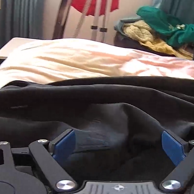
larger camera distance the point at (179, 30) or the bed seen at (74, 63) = The point at (179, 30)
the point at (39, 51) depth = 50 cm
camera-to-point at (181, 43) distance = 130 cm
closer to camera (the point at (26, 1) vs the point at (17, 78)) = The point at (17, 78)
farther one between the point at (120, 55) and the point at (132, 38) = The point at (132, 38)
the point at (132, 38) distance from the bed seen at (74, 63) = 105 cm
